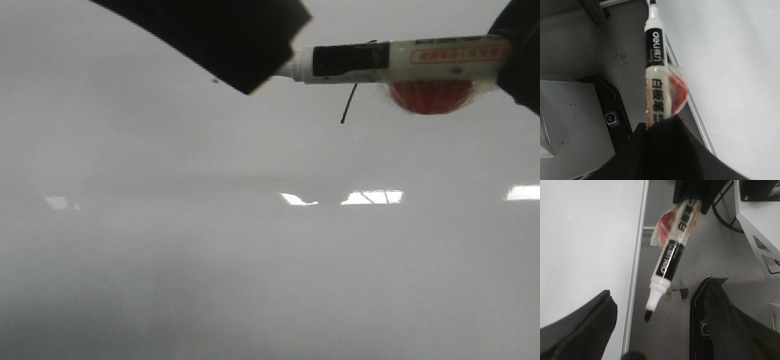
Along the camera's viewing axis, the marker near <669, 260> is 0.14 metres out.
